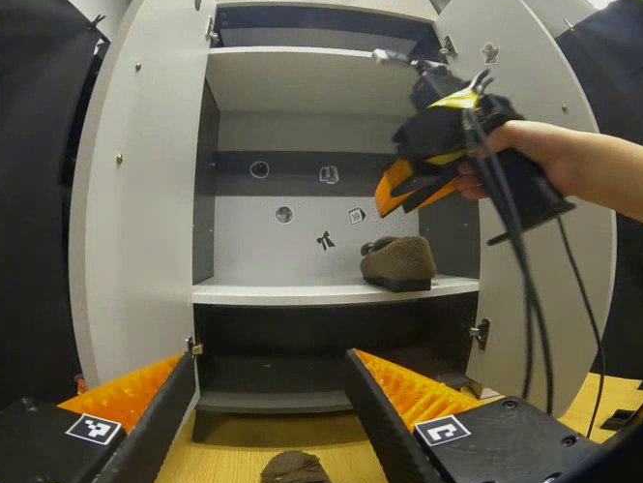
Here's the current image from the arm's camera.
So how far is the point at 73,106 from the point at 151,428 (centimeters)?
101.7
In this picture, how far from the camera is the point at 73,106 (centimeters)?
62.1
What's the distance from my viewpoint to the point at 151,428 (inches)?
3.1
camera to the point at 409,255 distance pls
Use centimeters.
39.0
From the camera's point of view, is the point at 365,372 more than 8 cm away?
yes
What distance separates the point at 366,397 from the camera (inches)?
4.6
